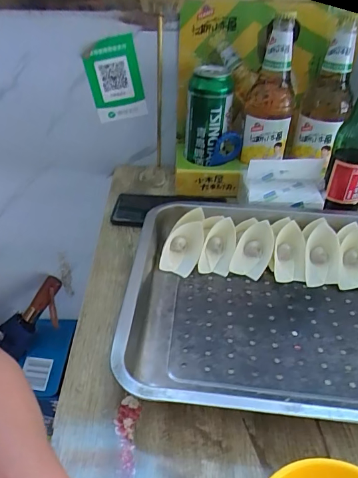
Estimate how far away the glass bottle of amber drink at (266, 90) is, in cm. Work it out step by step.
Edges: (289, 13), (256, 159)
Actual span ≈ 21.6 cm
Span in pixels = √((289 - 256)² + (159 - 13)²) = 150 px
Focal length ≈ 400 px
Distance from the camera = focal length × actual span / span in pixels = 400 × 21.6 / 150 = 57.6 cm
